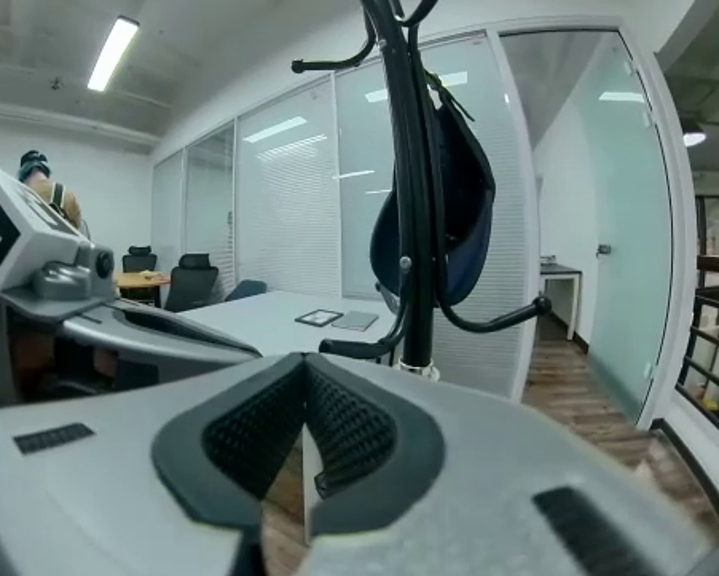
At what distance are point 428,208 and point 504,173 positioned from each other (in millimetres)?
1266

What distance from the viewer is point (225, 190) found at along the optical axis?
1989mm

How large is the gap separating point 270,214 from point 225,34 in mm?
2369

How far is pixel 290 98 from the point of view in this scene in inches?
59.21

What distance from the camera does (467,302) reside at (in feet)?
4.46

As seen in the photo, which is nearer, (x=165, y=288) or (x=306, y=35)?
(x=306, y=35)

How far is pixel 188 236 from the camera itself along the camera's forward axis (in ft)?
7.77

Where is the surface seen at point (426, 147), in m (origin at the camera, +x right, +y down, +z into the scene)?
(0.075, -0.141, 0.224)

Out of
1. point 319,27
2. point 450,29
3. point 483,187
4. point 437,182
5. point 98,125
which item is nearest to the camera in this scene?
point 437,182

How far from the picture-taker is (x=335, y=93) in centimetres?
136.6

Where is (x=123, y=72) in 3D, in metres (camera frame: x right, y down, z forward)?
(-3.037, -2.755, 1.365)

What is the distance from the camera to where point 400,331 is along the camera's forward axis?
24.3cm

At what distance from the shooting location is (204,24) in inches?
49.23

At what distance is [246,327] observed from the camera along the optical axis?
1.00 metres

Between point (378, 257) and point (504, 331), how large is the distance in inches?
51.44

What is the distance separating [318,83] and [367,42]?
5.674 feet

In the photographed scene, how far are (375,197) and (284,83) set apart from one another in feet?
4.38

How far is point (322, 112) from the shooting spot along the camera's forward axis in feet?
4.71

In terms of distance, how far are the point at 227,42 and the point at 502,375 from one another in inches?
161.43

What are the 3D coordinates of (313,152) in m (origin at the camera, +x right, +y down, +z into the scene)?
(-0.309, -0.977, 1.532)

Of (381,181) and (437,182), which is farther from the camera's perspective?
(381,181)

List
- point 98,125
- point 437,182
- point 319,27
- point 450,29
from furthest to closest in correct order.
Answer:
point 98,125, point 319,27, point 450,29, point 437,182

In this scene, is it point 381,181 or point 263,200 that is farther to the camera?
point 263,200
